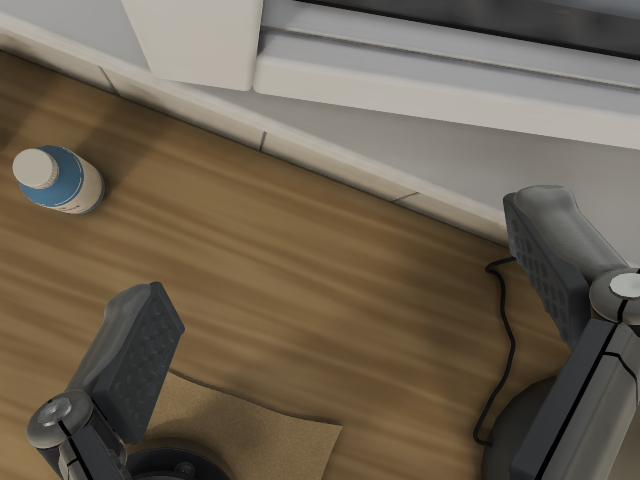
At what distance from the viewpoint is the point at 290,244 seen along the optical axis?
2.541 feet

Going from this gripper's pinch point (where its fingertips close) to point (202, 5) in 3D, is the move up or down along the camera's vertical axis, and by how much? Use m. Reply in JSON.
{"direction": "up", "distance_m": 0.108}

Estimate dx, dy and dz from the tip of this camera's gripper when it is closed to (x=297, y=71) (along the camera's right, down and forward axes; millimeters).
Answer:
(-15, -100, 182)

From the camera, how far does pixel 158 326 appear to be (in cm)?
12.9

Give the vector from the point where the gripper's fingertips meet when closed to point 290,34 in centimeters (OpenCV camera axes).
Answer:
(-1.9, -11.9, 17.8)

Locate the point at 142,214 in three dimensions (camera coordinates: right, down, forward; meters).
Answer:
(-0.232, -0.033, 0.746)

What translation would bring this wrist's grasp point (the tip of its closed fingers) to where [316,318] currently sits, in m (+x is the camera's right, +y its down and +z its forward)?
(-0.008, 0.099, 0.648)

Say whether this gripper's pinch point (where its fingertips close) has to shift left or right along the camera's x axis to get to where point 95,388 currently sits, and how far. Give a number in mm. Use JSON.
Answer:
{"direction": "left", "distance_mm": 45}

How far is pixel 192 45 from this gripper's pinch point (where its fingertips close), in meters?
0.20

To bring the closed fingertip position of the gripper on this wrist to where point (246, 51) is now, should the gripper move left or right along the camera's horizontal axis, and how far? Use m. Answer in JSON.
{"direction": "left", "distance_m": 0.040}

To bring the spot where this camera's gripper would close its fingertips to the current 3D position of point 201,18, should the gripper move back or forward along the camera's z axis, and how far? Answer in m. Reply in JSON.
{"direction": "forward", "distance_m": 0.125}

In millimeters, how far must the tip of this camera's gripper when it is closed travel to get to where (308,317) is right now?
654

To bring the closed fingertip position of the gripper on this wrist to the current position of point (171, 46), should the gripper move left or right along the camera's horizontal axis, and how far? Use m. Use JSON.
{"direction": "left", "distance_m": 0.079}

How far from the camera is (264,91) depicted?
0.35 meters

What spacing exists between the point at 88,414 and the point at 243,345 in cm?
67.0

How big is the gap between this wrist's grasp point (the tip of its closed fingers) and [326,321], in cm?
65.8

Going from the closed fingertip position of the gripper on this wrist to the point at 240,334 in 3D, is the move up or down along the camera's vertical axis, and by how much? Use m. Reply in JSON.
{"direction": "down", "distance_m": 0.118}

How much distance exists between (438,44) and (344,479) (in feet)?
2.08

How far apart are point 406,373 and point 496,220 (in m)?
0.41

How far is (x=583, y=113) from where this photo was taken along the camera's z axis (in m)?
0.34
